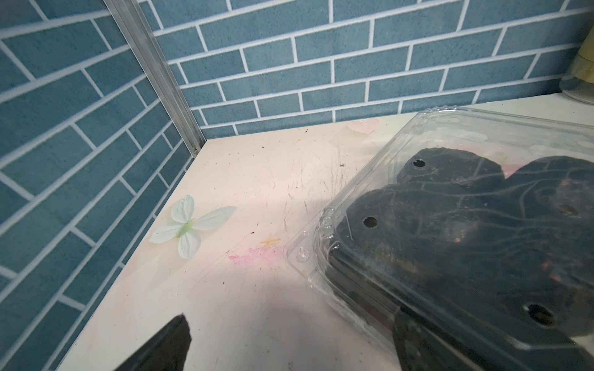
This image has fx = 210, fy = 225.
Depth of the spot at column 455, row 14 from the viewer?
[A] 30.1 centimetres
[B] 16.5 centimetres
A
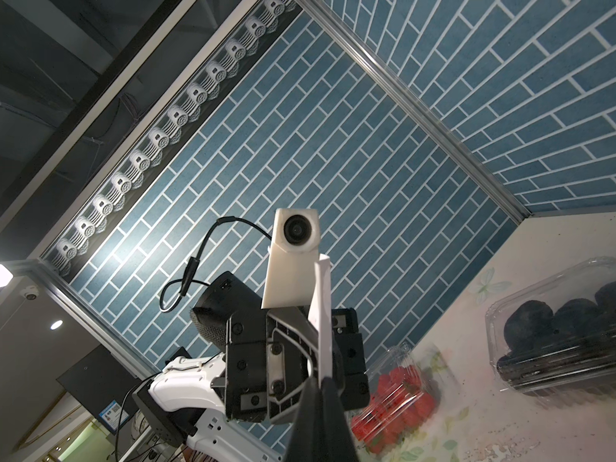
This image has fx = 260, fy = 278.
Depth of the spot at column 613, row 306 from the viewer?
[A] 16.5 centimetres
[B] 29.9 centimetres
B
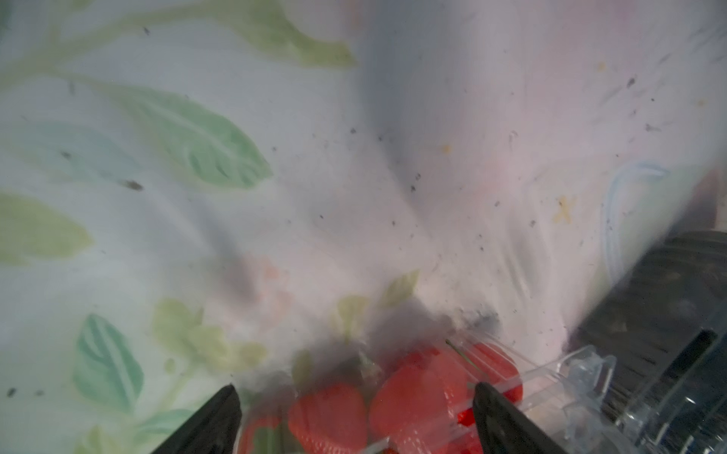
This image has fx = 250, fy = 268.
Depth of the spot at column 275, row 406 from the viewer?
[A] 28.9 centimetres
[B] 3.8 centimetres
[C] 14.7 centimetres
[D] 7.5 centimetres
C
